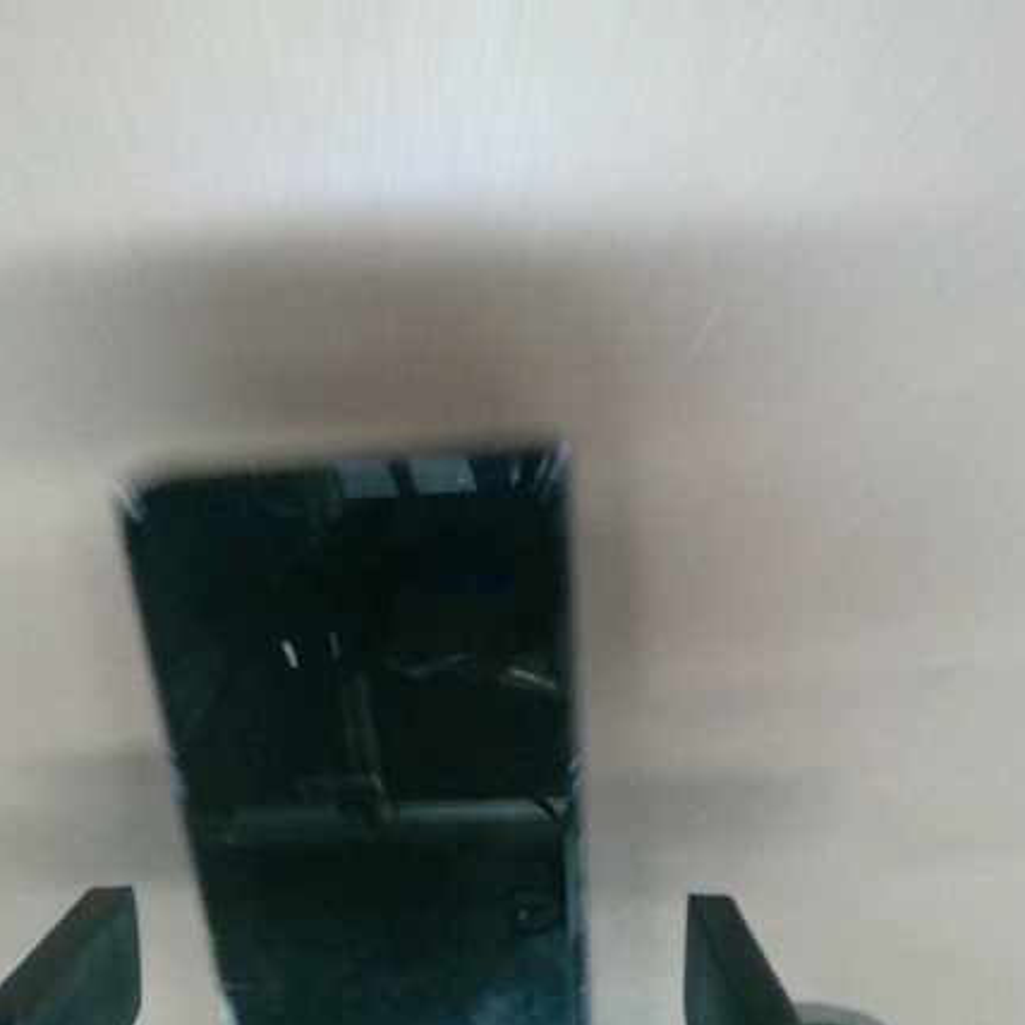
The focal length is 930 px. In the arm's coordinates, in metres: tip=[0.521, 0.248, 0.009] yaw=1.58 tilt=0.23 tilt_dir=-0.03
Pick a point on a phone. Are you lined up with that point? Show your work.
Phone: pixel (360, 793)
Where the gripper would land: (421, 915)
Error right in the image ≈ -0.009 m
Error up in the image ≈ 0.027 m
Image right, in the arm's axes = (cos(yaw), sin(yaw)) = (cos(1.58), sin(1.58)) = (-0.009, 1.000)
Image up, in the arm's axes = (-sin(yaw), cos(yaw)) = (-1.000, -0.009)
Move = error right · image right + error up · image up = -0.009 · (-0.009, 1.000) + 0.027 · (-1.000, -0.009) = (-0.027, -0.009) m
Goal = tip + move = (0.521, 0.248) + (-0.027, -0.009) = (0.494, 0.239) m
Distance to move = √((-0.027)² + (-0.009)²) = 0.028 m
Lined up (within 0.02 m)? 0.028 ≥ 0.02, so no
